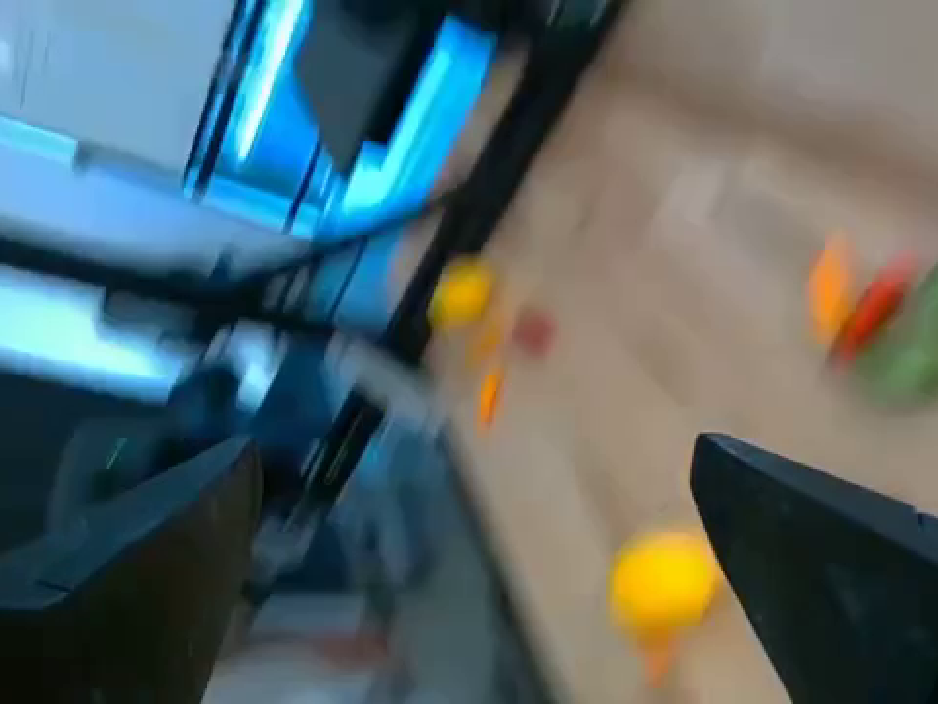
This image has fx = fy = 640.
Operator: How wide does the yellow fruit @ (663,579) measure? Use centimeters. Just the number.
Robot: 5.8
Operator: Estimate how far from the lens the yellow fruit @ (663,579) is. Use centimeters. Just the number.
Robot: 35.5
